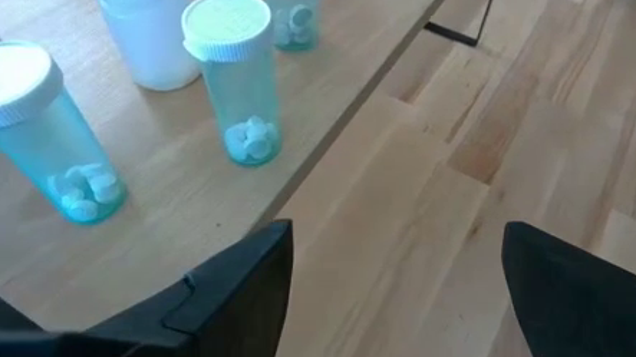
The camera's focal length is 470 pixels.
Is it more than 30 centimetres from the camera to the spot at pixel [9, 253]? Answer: no
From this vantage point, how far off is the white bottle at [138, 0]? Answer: 17 centimetres
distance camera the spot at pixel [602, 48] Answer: 44 centimetres
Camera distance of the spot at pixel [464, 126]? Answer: 39 centimetres
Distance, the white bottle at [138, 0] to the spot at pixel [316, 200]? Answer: 21 centimetres
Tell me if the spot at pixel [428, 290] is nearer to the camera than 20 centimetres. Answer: no
